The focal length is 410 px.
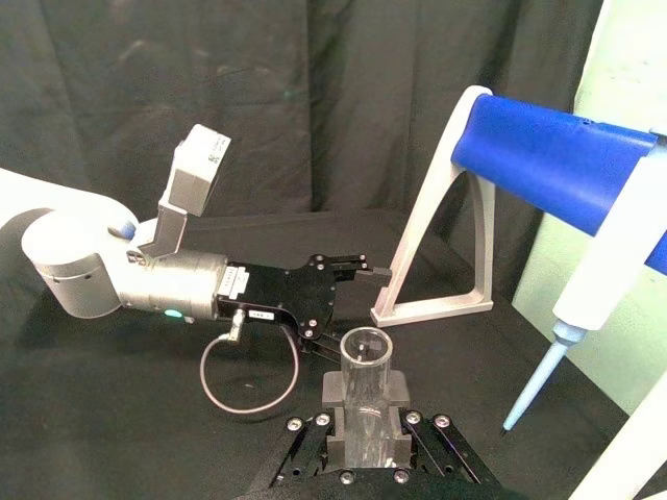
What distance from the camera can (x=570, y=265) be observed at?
0.810m

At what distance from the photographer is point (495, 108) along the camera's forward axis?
1.211ft

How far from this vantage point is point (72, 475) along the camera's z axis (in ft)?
1.049

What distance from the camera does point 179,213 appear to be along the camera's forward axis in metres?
0.264

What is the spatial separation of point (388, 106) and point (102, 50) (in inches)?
18.31

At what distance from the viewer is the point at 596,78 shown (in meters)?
0.714

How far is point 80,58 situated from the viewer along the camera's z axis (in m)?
0.612

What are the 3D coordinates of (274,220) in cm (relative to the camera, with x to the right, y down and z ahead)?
(-10.7, -5.7, 76.3)

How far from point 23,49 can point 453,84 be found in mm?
681

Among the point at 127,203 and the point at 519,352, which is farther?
the point at 127,203

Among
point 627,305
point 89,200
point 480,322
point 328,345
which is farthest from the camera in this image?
point 627,305

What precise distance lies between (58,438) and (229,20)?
0.584 metres

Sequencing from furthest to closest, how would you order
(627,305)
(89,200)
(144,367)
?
(627,305) → (144,367) → (89,200)

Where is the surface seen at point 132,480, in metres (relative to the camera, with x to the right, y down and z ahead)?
(-0.157, 0.181, 0.319)

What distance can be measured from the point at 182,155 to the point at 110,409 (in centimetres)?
27.0

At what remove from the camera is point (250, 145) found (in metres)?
0.720

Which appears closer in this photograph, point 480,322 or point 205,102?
point 480,322

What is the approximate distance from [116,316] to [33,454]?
0.179 metres

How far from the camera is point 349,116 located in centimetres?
73.8

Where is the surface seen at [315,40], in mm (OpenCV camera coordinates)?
(-28, -344, 665)

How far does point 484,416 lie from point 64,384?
41.2cm

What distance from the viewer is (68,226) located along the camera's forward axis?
1.055ft

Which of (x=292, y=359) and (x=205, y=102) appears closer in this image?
(x=292, y=359)
